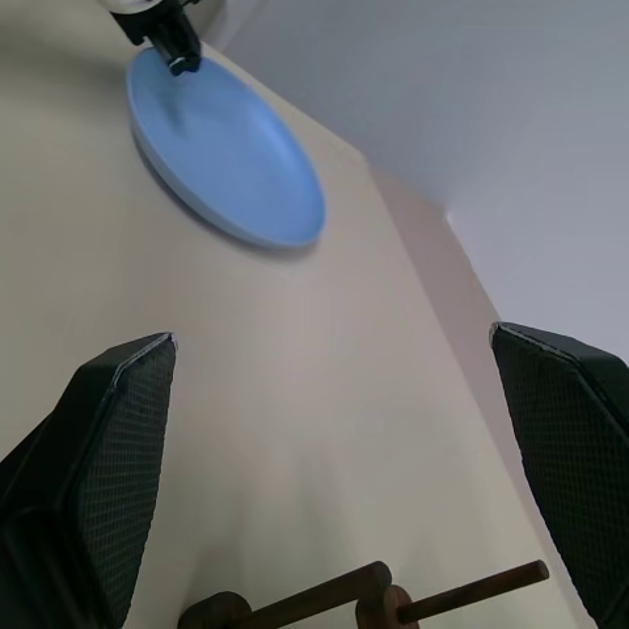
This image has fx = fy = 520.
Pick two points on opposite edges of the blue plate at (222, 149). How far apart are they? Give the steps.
Actual size ≈ 18.2 cm
Endpoints: (133, 60), (313, 240)
Size in the image = √((313 - 133)² + (240 - 60)²) = 255 px
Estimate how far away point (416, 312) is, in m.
0.52
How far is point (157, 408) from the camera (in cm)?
9.1
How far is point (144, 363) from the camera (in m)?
0.08
